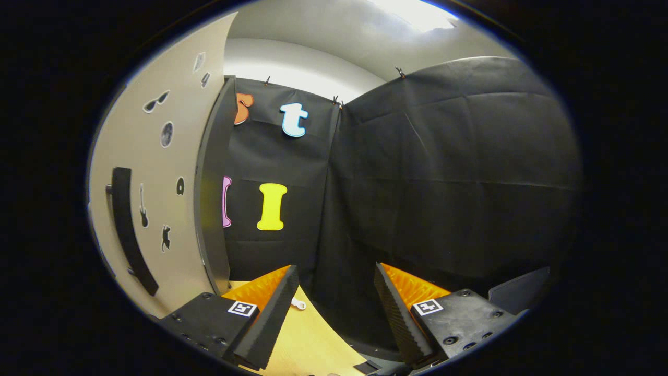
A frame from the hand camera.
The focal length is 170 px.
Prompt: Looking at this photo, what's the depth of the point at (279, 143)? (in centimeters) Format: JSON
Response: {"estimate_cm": 86.9}

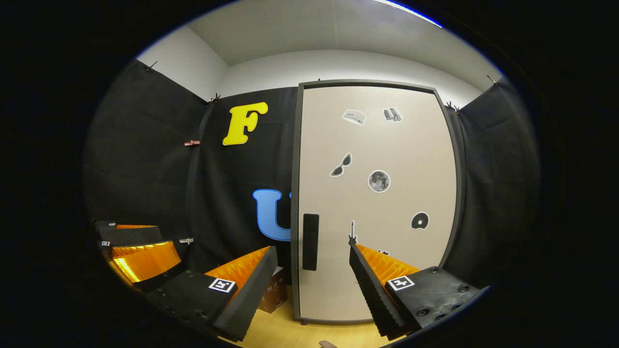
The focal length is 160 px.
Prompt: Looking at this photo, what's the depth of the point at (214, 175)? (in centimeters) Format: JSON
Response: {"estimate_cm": 76.2}

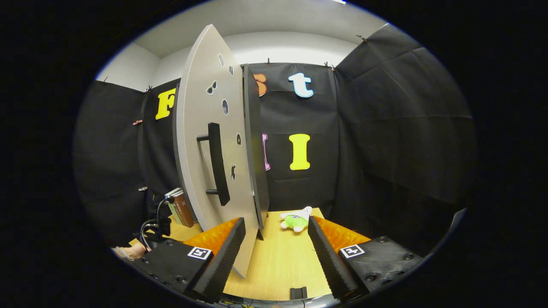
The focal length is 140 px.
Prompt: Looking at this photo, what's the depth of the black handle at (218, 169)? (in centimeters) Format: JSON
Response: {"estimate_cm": 18.3}

